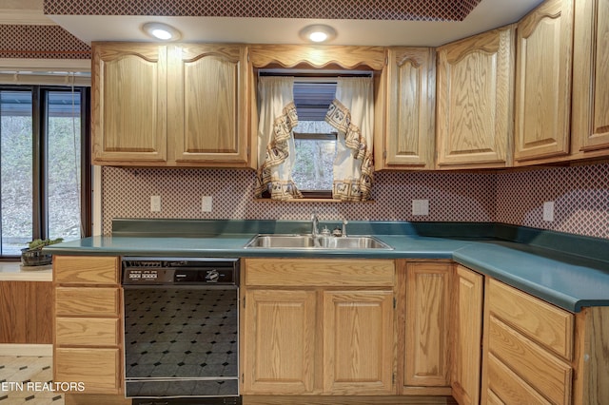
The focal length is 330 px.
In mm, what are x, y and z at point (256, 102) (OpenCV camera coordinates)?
(-326, -682, 2250)

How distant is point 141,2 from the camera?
5.68ft

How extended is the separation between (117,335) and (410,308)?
4.95 ft

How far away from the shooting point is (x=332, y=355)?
1697mm

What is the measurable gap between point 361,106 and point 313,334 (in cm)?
150

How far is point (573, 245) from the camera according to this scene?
1.67 m

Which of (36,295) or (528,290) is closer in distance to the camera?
(528,290)

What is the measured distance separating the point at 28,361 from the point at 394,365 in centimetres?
238

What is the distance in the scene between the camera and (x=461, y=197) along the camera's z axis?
2312 millimetres

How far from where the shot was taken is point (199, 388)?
172 cm

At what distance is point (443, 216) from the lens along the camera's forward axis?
7.61ft

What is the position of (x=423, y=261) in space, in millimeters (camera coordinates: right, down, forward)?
(614, 306, 1702)

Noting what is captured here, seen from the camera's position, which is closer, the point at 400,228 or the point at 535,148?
the point at 535,148

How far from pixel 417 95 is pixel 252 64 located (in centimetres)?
102

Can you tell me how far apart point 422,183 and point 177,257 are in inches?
65.0

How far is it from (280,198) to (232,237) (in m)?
0.41

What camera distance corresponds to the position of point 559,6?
1.41 m

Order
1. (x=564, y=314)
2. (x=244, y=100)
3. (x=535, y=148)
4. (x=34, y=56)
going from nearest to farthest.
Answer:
(x=564, y=314) → (x=535, y=148) → (x=244, y=100) → (x=34, y=56)

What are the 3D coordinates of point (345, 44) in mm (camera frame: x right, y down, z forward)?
(250, -956, 1999)

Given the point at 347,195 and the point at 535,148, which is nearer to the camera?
the point at 535,148

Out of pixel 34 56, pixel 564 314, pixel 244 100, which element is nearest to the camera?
pixel 564 314

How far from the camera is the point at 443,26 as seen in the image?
5.88 feet

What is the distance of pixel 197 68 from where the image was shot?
1965 mm
